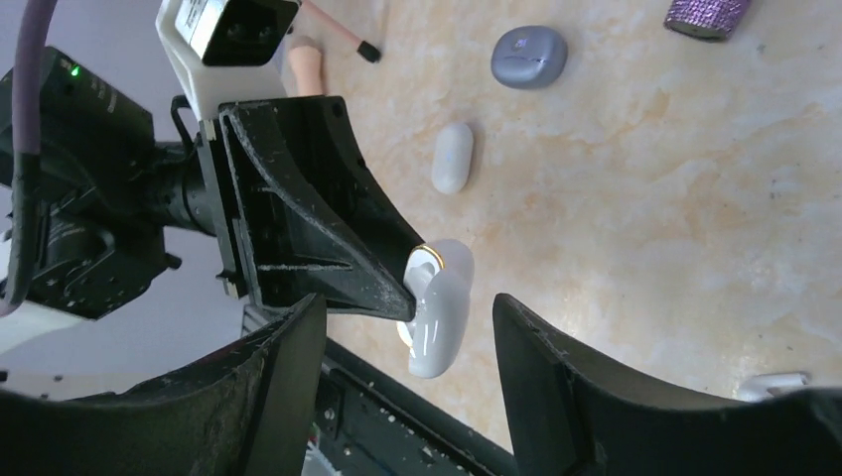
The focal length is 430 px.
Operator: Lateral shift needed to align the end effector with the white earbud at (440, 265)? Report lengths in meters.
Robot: Maybe 0.012 m right.
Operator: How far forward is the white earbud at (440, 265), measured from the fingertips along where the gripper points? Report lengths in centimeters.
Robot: Roughly 2.9 cm.
